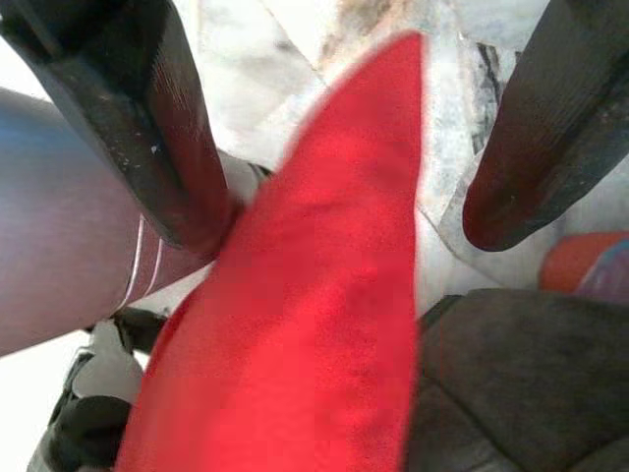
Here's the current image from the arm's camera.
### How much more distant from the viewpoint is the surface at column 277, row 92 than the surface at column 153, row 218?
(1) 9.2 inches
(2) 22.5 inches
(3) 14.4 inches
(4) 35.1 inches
(2) 22.5 inches

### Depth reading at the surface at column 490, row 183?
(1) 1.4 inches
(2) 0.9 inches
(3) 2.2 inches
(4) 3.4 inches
(4) 3.4 inches

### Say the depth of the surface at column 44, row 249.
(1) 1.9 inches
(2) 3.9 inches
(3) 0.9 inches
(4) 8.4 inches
(2) 3.9 inches

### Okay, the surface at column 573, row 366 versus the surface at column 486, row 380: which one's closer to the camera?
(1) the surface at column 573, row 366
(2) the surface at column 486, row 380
(1) the surface at column 573, row 366

